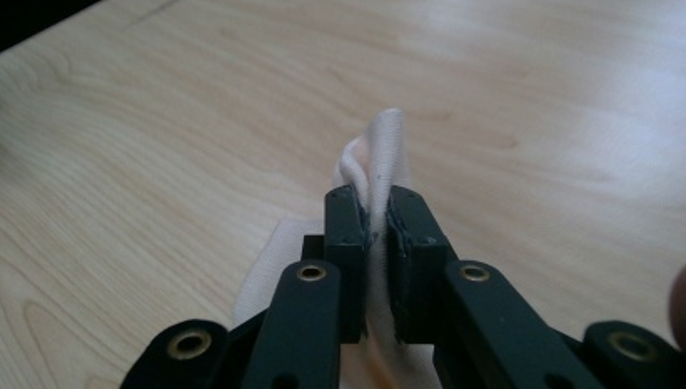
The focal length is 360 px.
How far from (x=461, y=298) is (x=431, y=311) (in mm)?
16

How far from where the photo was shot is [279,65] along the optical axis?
277mm

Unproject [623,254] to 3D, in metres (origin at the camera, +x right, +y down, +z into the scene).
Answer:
(0.128, 0.028, 0.165)

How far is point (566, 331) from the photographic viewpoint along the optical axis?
14.8 centimetres

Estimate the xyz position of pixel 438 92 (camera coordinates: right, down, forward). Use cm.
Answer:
(6.3, -6.8, 24.2)

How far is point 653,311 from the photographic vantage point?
15.0 centimetres

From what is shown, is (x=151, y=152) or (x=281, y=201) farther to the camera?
(x=151, y=152)

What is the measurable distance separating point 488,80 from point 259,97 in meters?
0.157

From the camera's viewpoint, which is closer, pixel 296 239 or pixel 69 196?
pixel 296 239

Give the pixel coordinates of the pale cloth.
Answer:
(381, 154)

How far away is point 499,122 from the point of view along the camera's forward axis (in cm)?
22.1

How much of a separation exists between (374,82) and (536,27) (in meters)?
0.137

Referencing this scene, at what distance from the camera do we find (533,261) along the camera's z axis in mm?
167

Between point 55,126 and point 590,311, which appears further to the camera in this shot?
point 55,126

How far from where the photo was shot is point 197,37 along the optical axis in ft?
1.024

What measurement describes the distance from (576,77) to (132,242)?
0.290 m

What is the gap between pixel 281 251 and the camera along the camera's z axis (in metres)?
0.181

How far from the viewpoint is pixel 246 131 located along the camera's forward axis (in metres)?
0.237
